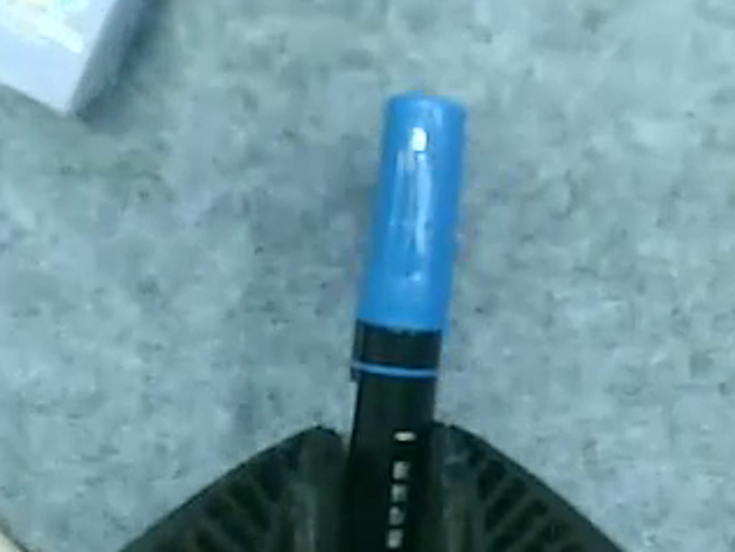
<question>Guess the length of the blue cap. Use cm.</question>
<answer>2.7 cm</answer>
